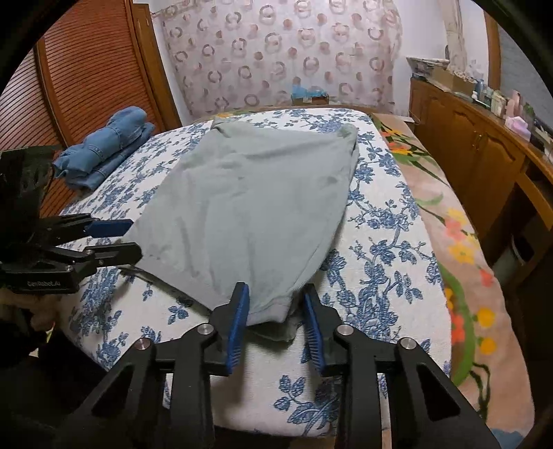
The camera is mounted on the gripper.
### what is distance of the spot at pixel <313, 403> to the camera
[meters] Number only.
0.092

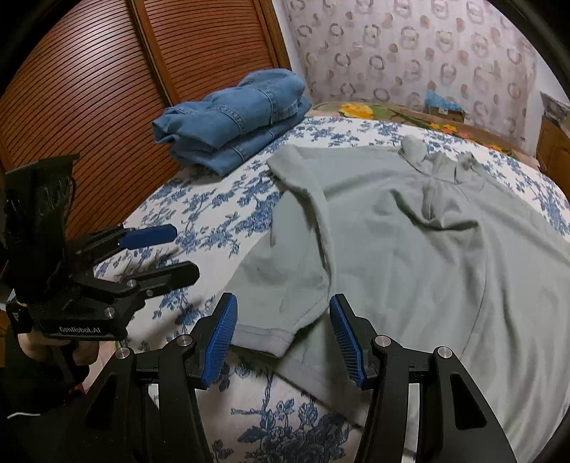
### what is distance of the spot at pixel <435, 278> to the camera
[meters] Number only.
0.118

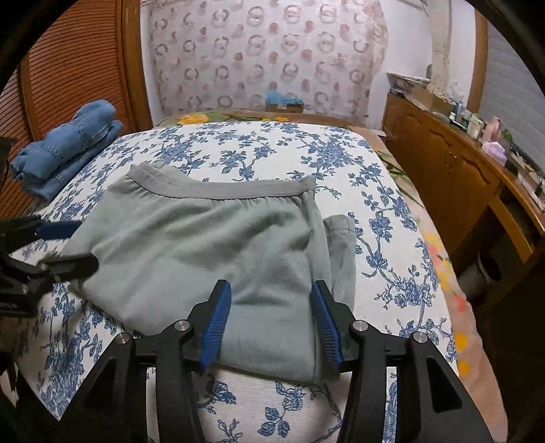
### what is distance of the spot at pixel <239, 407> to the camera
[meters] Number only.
0.088

